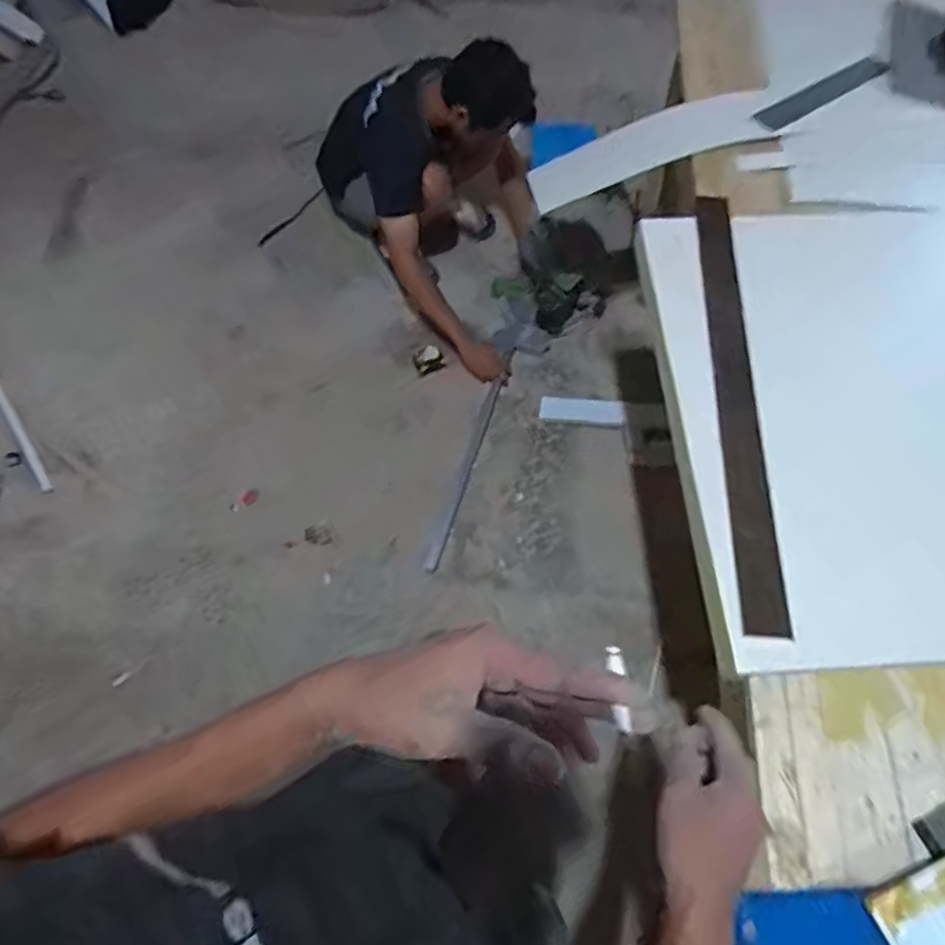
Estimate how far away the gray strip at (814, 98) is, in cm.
121.2
